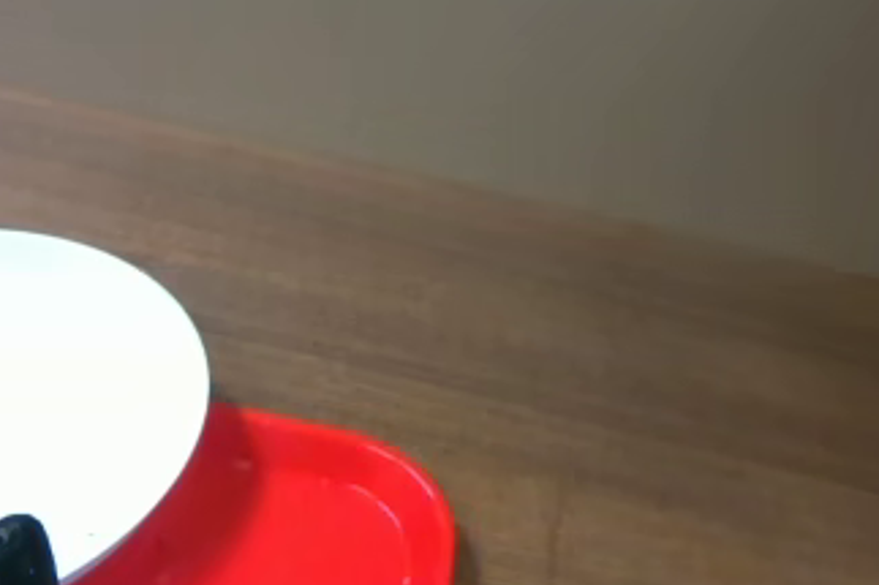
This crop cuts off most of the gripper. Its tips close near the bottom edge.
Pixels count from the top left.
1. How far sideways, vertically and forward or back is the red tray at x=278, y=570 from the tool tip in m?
The move is 0.071 meters left, 0.162 meters down and 0.158 meters forward.
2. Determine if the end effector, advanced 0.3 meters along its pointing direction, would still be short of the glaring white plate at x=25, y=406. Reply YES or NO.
NO
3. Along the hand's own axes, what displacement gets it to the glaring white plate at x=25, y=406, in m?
The TCP reaches the glaring white plate at x=25, y=406 after a tool-frame translation of 0.171 meters left, 0.123 meters down and 0.199 meters forward.
